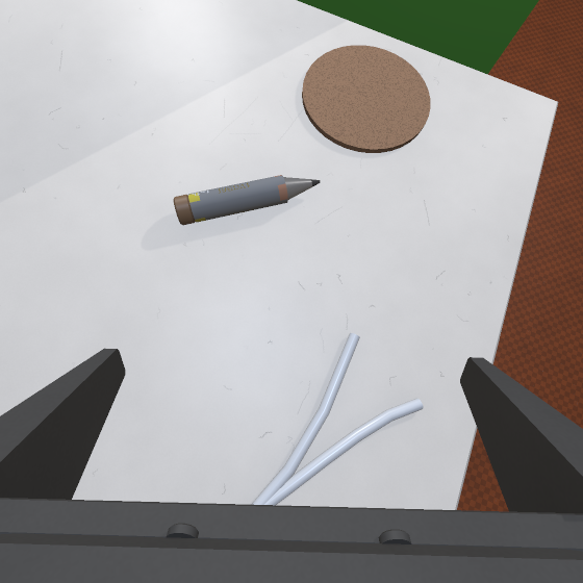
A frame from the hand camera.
* **nearer to lens (the spot at [543, 144] / the marker at pixel [238, 198]):** marker at pixel [238, 198]
* **the spot at [461, 201] depth value (m):** 0.23
* **3D dist the marker at pixel [238, 198] to the spot at [328, 424] (m):** 0.14
* **estimated depth of the coaster at pixel [365, 99] (m):** 0.24
* **estimated depth of the spot at [67, 24] (m):** 0.25
